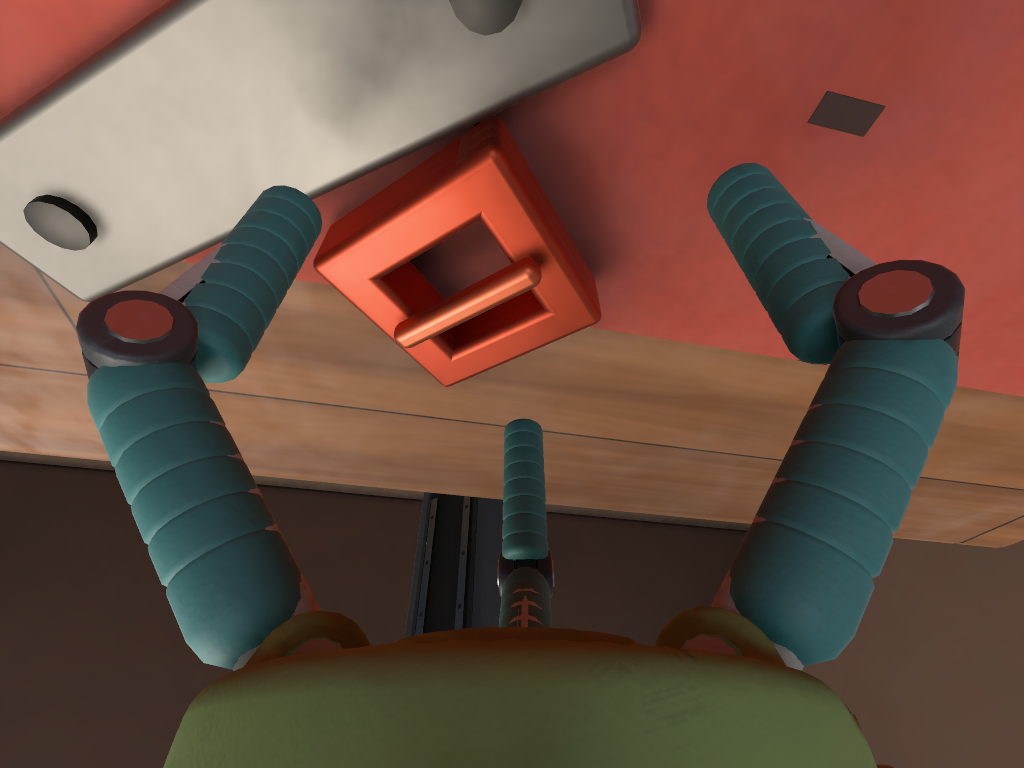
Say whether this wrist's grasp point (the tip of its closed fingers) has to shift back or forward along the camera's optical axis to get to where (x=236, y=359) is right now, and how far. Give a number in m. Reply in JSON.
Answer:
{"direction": "back", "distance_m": 0.051}

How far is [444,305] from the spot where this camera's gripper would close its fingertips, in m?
0.025

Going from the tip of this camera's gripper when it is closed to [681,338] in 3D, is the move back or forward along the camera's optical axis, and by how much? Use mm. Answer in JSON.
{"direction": "forward", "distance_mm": 63}

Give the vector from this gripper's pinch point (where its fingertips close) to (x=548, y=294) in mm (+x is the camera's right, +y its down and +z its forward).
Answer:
(10, -5, 16)

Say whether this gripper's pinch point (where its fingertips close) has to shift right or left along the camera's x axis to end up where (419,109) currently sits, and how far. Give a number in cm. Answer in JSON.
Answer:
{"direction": "left", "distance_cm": 2.5}

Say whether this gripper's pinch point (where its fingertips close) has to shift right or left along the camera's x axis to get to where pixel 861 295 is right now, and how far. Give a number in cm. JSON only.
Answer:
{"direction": "right", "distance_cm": 4.7}

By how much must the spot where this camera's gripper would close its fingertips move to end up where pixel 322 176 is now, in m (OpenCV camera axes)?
(-0.054, -0.036, 0.003)

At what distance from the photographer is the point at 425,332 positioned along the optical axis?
0.145m

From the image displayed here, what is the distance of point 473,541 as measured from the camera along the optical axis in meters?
0.567

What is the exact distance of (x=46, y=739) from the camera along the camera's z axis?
1271 mm

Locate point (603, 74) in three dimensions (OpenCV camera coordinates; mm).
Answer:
(24, -80, 121)

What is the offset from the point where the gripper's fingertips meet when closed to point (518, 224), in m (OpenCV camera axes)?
(0.001, -0.020, -0.002)

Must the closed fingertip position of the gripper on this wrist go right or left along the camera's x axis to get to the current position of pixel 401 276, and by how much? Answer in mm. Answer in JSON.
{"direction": "left", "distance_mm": 37}

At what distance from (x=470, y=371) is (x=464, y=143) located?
0.075 m

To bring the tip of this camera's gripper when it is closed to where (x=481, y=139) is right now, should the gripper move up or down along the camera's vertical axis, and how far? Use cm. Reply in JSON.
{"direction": "up", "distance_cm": 3.9}

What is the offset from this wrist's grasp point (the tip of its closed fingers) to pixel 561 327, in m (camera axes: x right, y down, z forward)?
(0.015, 0.004, 0.026)

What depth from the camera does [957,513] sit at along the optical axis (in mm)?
327

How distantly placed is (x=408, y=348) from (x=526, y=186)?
6.8cm

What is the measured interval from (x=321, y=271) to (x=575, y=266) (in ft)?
0.248

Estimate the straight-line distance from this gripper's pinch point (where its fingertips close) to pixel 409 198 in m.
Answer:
0.039
